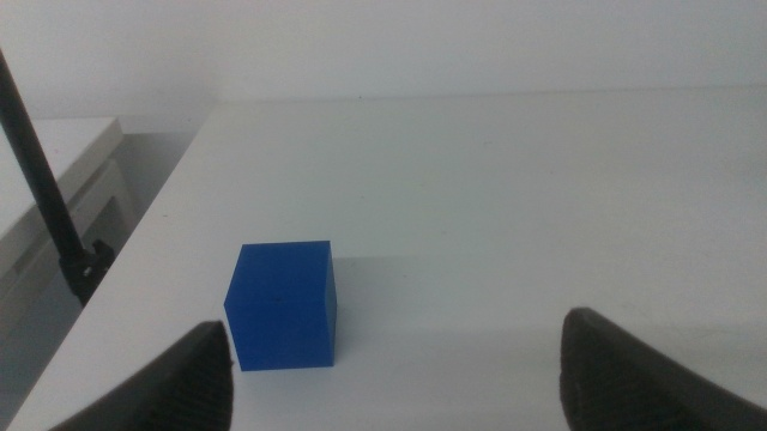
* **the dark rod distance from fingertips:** 38 cm
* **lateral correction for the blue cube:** left
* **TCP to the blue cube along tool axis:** 14 cm
